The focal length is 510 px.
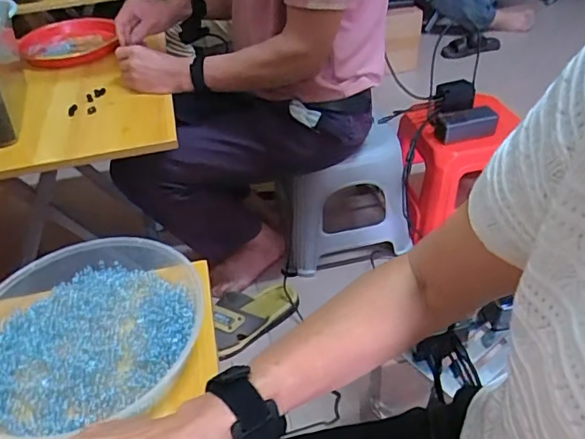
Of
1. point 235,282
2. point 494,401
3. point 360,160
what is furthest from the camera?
point 235,282

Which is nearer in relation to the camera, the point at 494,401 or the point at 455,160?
the point at 494,401

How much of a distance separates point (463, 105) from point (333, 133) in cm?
38.0

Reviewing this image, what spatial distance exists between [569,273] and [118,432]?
28.9 centimetres

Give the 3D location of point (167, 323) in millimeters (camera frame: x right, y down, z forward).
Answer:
(-122, 101, 499)

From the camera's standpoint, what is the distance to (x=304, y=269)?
1209 mm

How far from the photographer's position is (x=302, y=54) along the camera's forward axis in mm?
817

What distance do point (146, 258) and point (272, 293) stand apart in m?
0.601

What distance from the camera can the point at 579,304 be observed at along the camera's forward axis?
242mm

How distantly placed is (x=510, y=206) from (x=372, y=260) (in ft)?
3.158

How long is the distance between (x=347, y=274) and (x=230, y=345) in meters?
0.345

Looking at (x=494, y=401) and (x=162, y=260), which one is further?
(x=162, y=260)

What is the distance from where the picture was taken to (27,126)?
82.8 cm

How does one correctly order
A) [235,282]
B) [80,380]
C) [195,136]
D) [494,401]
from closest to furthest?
[494,401] → [80,380] → [195,136] → [235,282]

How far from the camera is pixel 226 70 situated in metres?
0.846

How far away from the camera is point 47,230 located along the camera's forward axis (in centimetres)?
106.2

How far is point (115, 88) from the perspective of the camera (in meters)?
0.924

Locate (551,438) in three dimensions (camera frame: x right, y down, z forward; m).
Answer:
(0.129, 0.108, 0.253)

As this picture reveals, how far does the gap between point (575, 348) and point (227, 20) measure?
1.031 m

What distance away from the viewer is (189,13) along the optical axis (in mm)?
1009

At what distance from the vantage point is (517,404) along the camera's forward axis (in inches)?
11.61

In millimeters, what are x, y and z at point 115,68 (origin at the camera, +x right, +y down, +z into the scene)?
(-340, -289, 978)

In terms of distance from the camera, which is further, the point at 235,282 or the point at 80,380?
the point at 235,282
